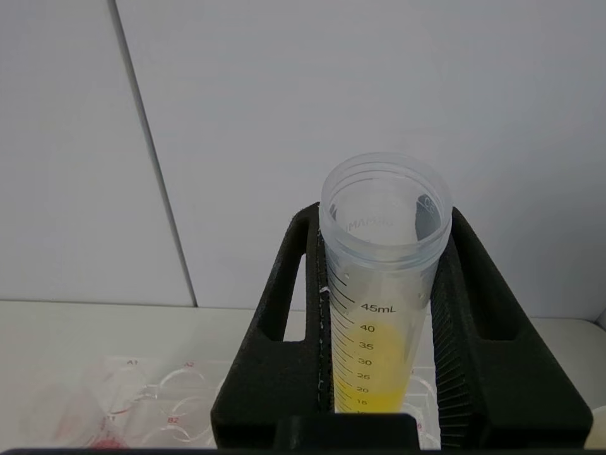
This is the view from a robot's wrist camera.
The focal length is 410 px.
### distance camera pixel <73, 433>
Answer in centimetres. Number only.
31.9

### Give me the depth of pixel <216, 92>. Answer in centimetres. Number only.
25.8

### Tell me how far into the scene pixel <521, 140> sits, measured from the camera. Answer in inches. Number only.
10.4

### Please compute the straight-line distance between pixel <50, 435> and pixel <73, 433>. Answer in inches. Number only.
0.6

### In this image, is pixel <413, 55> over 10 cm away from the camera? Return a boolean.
true

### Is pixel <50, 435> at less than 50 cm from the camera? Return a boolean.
true

